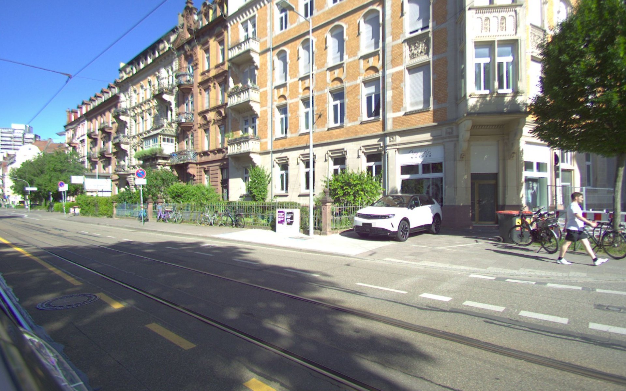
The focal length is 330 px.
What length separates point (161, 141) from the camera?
3253cm

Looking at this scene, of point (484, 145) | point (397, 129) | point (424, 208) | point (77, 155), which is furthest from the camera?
point (77, 155)

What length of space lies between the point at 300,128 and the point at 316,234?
11.2 m

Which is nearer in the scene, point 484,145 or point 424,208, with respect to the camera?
point 424,208

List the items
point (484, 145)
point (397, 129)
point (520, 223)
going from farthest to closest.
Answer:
point (397, 129) → point (484, 145) → point (520, 223)

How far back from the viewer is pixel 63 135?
63.7m

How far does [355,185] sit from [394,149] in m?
3.85

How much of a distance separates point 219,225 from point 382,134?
1020 cm

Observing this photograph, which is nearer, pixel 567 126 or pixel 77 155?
pixel 567 126

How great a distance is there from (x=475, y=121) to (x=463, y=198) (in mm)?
3577

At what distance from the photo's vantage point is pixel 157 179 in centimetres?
2708

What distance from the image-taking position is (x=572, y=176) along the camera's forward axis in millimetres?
17611

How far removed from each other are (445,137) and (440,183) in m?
2.30

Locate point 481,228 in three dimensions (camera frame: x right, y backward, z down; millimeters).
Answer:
(7591, -14237, 1438)

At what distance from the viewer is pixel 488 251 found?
883cm

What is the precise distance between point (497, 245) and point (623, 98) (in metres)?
4.81

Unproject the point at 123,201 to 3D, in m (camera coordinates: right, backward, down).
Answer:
(-16.29, -28.62, 0.58)

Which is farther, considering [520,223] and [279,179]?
[279,179]

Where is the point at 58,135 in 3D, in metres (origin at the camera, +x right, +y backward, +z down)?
(-48.28, -62.91, -11.10)

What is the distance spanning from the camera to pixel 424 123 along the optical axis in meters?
16.2

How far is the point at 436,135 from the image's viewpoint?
16.0 metres

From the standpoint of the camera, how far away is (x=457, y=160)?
1539 centimetres

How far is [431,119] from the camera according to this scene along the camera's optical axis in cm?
1614
